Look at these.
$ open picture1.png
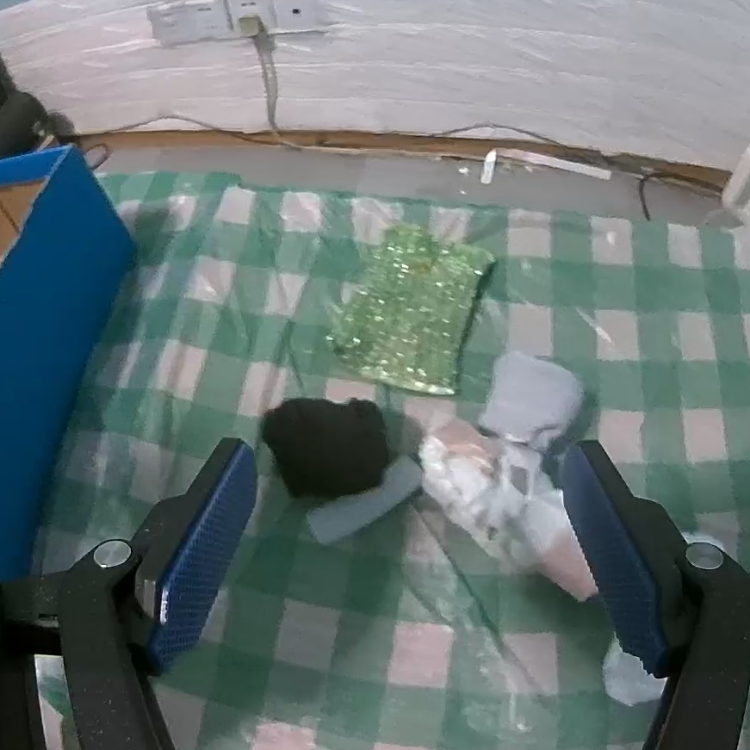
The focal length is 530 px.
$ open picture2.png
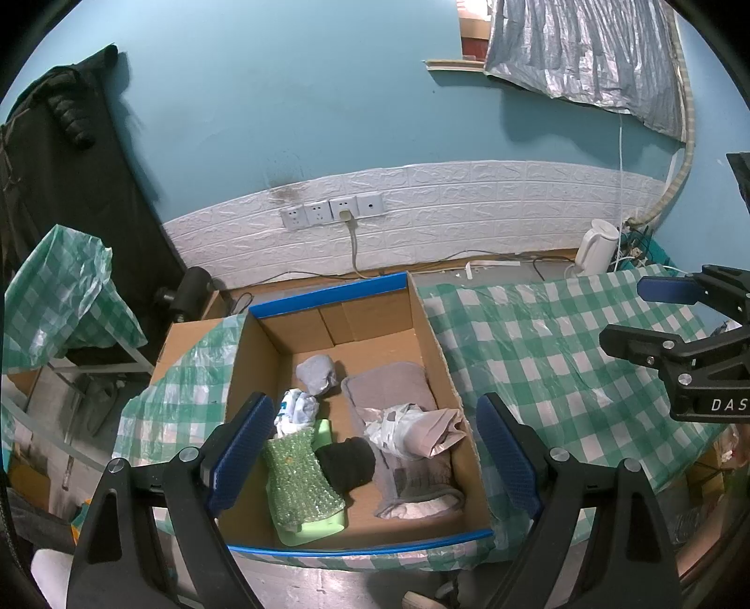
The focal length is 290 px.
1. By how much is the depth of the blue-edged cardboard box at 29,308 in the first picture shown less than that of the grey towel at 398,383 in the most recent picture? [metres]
0.081 meters
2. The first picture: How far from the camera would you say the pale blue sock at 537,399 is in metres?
0.272 meters
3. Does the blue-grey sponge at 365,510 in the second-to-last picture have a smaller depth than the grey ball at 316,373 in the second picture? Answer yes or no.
Yes
